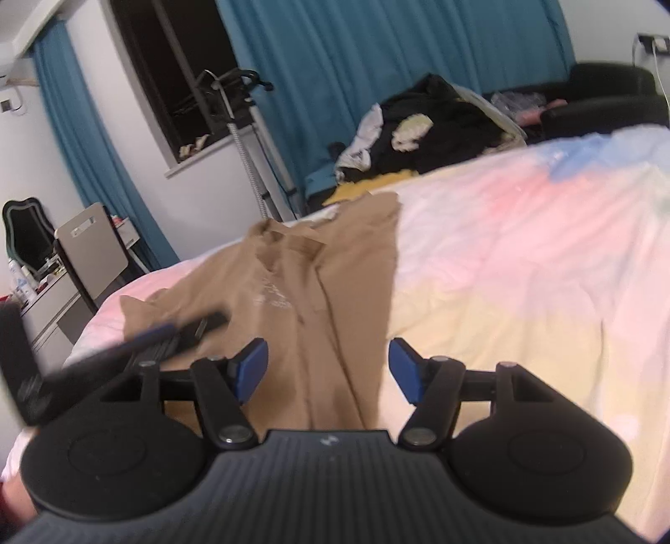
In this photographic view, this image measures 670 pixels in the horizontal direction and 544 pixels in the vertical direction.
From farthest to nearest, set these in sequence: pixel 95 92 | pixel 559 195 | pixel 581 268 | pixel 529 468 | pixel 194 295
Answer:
pixel 95 92
pixel 194 295
pixel 559 195
pixel 581 268
pixel 529 468

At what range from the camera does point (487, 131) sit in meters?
0.916

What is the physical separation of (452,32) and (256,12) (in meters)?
0.916

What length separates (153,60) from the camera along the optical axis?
1.336m

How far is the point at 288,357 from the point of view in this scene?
0.895 feet

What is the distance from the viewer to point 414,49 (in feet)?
3.740

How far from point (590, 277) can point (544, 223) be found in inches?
4.26

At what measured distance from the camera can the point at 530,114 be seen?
0.983 metres

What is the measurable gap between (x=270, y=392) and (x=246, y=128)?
1213 mm

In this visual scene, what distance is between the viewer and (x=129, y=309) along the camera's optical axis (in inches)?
18.09

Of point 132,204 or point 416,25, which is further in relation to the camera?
point 132,204

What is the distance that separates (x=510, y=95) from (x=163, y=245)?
213.7 centimetres

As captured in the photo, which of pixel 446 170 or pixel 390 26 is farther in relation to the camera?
pixel 390 26

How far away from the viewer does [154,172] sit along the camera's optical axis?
63.33 inches

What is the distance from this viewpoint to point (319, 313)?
317 millimetres

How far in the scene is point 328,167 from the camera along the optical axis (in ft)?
4.502

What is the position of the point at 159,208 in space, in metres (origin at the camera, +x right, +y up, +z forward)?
(-1.060, 0.392, 1.727)

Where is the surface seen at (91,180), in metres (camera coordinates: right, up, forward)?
(-1.515, 0.573, 1.505)

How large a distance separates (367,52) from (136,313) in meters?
1.394

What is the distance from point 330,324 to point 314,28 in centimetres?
141.5

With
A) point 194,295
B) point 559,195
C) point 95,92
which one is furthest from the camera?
point 95,92

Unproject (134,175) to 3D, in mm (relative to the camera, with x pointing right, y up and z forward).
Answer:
(-1207, 596, 1608)

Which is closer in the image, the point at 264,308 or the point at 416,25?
the point at 264,308
